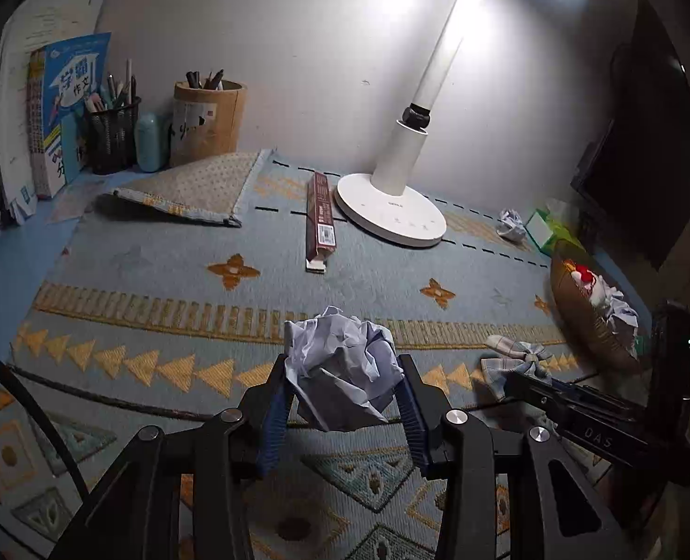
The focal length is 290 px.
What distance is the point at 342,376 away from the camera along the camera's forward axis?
96mm

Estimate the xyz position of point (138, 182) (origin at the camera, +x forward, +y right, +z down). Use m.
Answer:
(0.226, -0.211, -0.102)

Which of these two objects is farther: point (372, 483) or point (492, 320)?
point (492, 320)

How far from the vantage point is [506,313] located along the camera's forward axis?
30.2 centimetres

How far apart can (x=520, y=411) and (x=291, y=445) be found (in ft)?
0.658

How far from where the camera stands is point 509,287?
0.344 metres

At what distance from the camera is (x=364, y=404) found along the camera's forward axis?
0.094 metres

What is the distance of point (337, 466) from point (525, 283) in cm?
37.1

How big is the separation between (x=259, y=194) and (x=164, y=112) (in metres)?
0.208

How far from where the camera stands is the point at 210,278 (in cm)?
21.4

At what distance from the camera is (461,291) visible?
0.989 feet

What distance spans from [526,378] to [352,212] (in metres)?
0.248

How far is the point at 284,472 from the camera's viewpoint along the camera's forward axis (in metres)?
0.132

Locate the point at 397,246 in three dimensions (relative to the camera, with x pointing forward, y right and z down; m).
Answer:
(0.325, 0.061, -0.039)

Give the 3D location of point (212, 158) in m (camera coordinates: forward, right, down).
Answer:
(0.290, -0.154, -0.144)

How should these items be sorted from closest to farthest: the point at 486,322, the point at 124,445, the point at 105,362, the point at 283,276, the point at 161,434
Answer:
the point at 161,434, the point at 124,445, the point at 105,362, the point at 283,276, the point at 486,322

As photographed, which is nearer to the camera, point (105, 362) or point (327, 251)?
point (105, 362)

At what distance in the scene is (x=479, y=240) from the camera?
0.414 meters

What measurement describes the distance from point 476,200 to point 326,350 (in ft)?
1.686

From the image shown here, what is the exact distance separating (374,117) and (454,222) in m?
0.204

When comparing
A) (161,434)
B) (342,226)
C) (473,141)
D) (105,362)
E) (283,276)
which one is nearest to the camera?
(161,434)

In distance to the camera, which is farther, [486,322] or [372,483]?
[486,322]

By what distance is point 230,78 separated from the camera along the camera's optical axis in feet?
0.974
